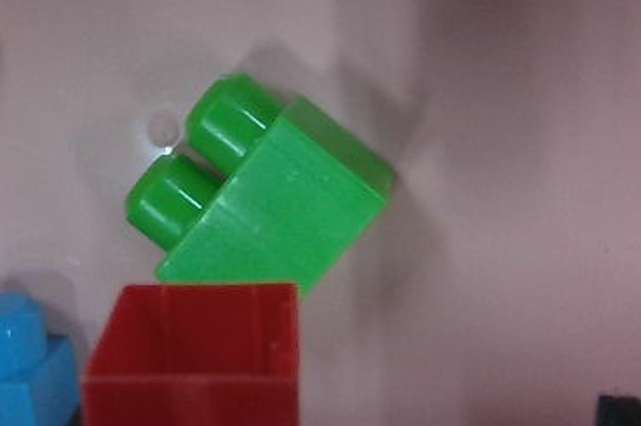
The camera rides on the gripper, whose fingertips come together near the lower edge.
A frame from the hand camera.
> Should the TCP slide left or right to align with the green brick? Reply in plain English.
It's left for the green brick.
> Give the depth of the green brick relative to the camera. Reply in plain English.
Roughly 22.1 centimetres.
